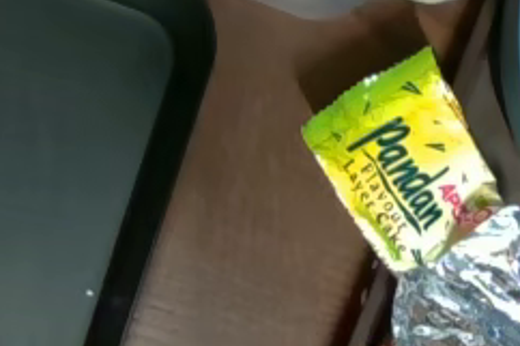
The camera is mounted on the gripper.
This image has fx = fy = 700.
Does the snack wrapper located at (405, 183) fit in 0.03 metres of space side to side? Answer: no
